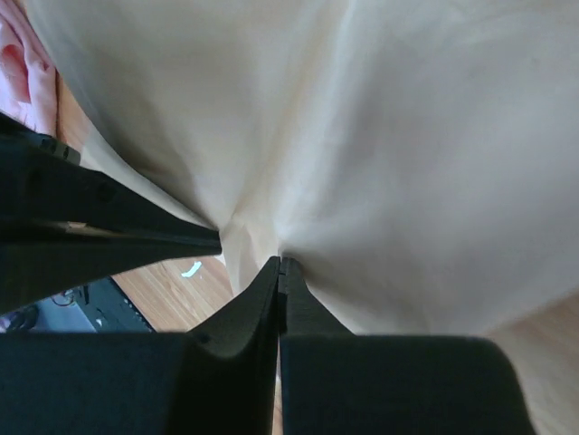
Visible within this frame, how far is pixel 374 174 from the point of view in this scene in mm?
131

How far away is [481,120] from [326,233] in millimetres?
66

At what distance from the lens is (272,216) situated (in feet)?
0.556

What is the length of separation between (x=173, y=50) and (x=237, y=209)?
8.2cm

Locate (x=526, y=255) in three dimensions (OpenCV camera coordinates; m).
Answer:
(0.067, 0.011, 0.108)

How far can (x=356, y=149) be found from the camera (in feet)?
0.432

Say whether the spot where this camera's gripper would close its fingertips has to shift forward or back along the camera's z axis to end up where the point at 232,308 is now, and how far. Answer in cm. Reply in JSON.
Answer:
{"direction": "back", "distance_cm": 5.6}

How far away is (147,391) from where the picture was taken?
3.1 centimetres

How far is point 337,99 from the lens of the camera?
0.426 ft

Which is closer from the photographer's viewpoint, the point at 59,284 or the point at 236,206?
the point at 59,284

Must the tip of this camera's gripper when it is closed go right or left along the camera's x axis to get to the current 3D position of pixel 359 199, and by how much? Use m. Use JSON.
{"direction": "right", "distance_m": 0.027}

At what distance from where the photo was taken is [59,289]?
0.446 feet

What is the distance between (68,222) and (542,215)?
14.7cm

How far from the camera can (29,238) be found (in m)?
0.125

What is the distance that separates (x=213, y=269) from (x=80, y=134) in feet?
0.620

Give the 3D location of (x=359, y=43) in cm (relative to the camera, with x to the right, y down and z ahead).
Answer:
(2.2, -5.3, 11.8)

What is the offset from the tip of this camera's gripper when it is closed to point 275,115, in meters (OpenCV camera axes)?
(-0.003, -0.060, 0.010)

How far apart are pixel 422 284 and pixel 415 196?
31mm

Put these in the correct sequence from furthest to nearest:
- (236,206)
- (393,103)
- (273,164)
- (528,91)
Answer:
(236,206), (273,164), (393,103), (528,91)

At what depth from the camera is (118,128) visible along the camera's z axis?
0.706 feet

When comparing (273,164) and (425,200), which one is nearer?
(425,200)

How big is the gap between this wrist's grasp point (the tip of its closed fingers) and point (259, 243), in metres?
0.035

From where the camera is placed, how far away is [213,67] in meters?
0.174

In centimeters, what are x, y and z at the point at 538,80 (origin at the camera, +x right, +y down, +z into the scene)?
(6.2, -3.4, 9.4)

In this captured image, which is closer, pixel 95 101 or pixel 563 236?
pixel 563 236

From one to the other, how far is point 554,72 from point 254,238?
13.0cm

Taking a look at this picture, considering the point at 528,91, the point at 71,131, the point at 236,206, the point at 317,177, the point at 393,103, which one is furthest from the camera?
the point at 71,131
